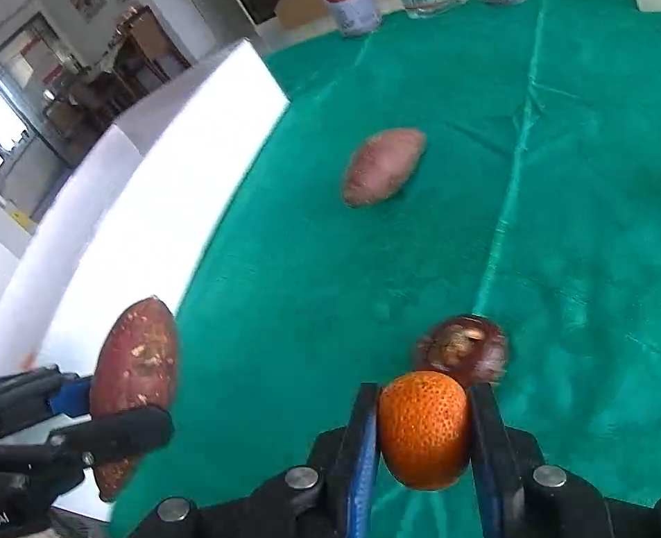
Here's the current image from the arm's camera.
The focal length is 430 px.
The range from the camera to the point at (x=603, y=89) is 0.251 m.
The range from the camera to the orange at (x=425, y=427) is 0.093 m.
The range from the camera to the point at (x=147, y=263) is 0.345 m.
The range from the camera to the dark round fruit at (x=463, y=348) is 0.175 m.
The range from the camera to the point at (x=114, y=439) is 0.139 m.
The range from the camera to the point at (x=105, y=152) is 0.594 m.
